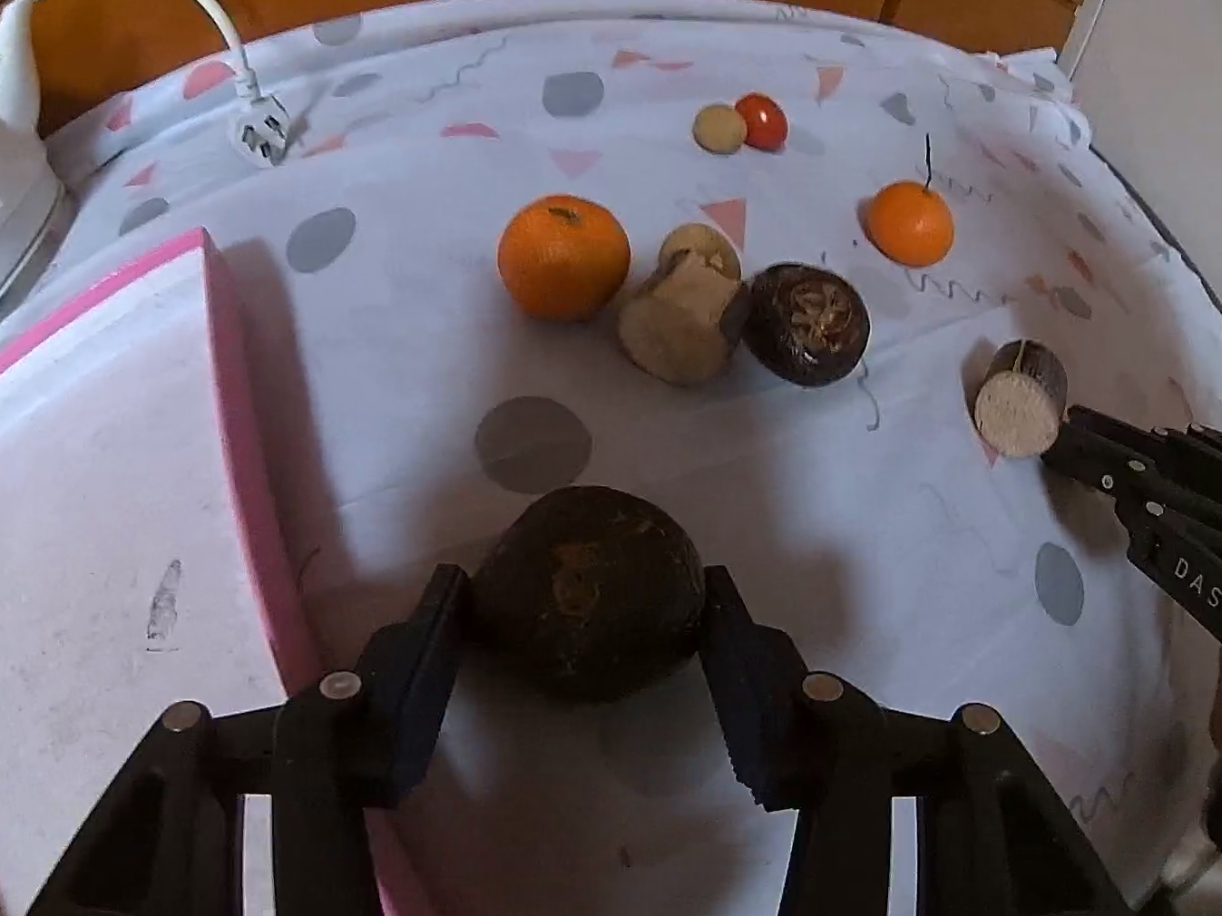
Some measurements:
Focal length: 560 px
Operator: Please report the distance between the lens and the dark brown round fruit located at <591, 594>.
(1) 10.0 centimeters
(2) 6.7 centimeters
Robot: (1)
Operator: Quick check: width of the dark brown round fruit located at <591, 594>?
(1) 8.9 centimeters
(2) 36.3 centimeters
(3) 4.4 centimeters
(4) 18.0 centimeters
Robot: (3)
